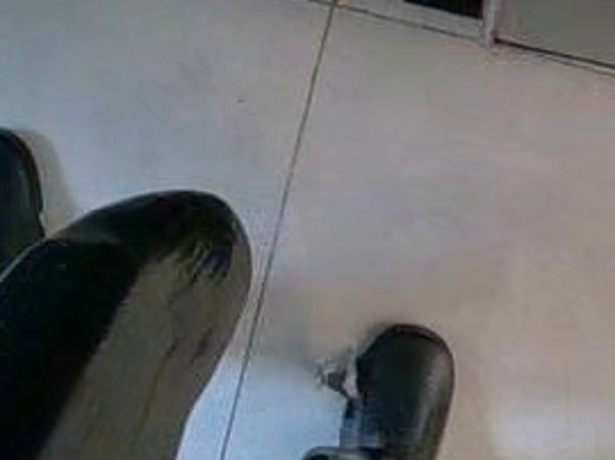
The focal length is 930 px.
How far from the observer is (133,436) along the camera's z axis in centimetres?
7.9

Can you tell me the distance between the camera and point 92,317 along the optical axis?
0.073 m

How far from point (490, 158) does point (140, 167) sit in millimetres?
248

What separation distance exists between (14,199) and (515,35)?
0.358m

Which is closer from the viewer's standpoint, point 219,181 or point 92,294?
point 92,294

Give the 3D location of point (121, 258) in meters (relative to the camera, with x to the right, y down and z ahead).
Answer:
(-0.015, 0.002, 0.081)

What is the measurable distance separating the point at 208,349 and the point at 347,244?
0.560 metres

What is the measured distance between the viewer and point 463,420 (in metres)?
0.662

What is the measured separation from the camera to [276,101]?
65.9 cm

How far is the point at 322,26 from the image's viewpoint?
644mm

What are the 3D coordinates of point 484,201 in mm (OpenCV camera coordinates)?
(123, -20, 637)

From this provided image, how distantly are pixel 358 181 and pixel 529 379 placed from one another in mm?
185

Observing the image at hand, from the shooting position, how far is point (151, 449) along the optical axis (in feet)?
0.279

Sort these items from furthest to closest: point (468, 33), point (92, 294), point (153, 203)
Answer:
point (468, 33) → point (153, 203) → point (92, 294)

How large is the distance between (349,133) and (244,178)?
0.081 metres

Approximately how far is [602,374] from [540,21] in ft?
0.825

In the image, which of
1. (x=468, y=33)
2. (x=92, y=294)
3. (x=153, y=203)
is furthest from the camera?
(x=468, y=33)

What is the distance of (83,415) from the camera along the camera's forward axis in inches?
2.69

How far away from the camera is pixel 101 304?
0.074 metres

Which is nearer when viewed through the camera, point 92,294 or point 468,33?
point 92,294

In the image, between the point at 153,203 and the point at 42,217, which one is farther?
the point at 42,217

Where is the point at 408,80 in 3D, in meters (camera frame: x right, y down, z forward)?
(0.070, -0.104, 0.635)

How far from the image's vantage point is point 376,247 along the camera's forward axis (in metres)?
0.655
